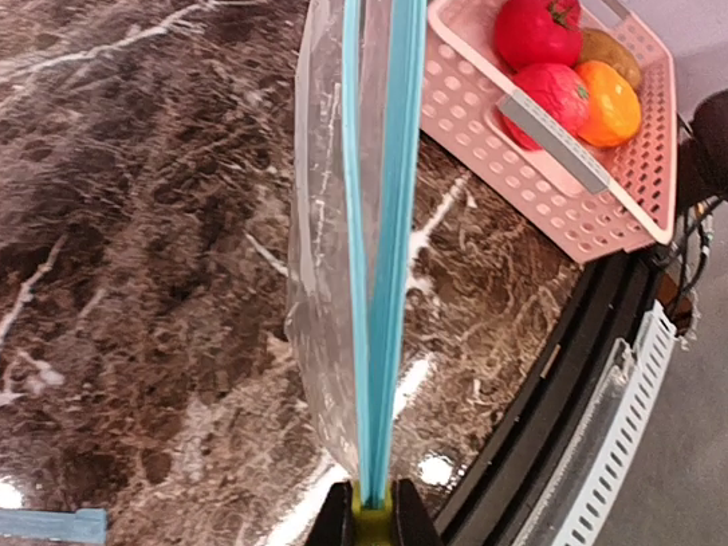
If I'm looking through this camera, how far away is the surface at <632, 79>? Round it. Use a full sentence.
The estimated depth of the surface at <632, 79> from the camera is 37 centimetres.
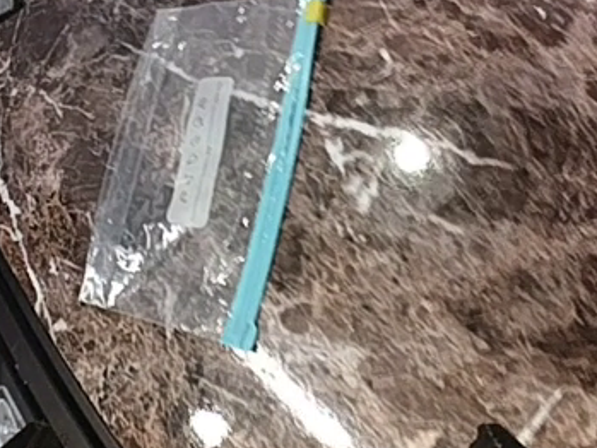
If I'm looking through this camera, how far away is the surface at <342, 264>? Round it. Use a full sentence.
The estimated depth of the surface at <342, 264> from the camera is 27 centimetres.
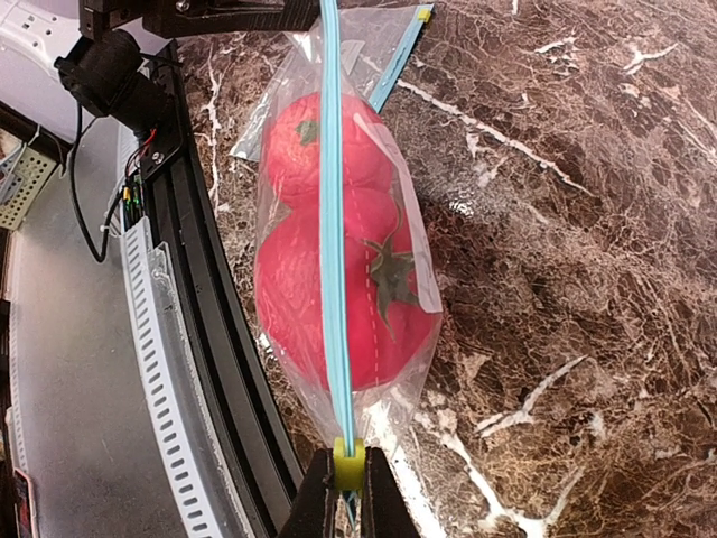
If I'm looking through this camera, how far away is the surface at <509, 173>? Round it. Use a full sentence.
The estimated depth of the surface at <509, 173> from the camera is 22 centimetres.
